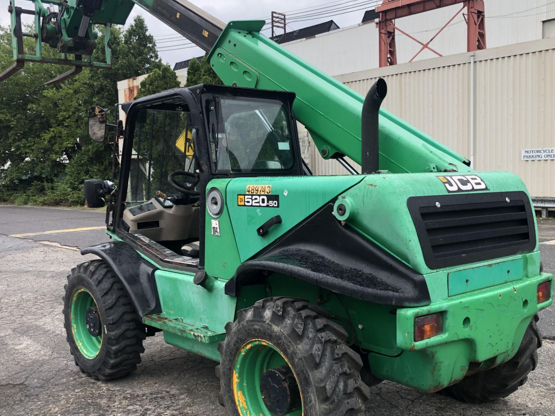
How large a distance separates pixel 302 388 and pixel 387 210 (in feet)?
3.16

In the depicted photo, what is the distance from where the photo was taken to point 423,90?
17019 millimetres

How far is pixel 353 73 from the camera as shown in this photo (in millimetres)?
18612

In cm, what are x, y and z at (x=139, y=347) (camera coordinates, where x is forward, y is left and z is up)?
(451, 106, -107)

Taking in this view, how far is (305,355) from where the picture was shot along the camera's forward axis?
2835mm

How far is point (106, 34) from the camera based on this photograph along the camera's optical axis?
6.65 meters

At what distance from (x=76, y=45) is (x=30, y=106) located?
83.0 ft

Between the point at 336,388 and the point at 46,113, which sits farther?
the point at 46,113

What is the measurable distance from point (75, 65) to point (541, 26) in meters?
26.6

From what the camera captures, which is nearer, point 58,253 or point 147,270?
point 147,270

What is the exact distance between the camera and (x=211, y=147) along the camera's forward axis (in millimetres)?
3925

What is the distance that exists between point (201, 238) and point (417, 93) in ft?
47.3

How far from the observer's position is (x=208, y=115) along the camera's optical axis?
3986 millimetres

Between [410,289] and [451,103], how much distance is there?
1463 centimetres

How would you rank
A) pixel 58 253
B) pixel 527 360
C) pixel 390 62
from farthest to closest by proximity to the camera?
pixel 390 62, pixel 58 253, pixel 527 360

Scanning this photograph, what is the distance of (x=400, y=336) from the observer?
2.70 meters

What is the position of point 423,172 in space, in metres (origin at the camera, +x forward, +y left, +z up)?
(3.71, -0.91, 0.22)

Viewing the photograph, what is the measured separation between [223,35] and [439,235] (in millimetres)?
3051

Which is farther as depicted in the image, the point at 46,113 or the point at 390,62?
the point at 46,113

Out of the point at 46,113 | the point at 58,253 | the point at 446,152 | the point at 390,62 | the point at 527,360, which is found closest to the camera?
the point at 527,360

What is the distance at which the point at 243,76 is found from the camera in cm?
506

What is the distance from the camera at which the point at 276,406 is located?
3061 millimetres

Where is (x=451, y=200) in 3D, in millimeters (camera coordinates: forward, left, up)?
(3101, -910, 38)
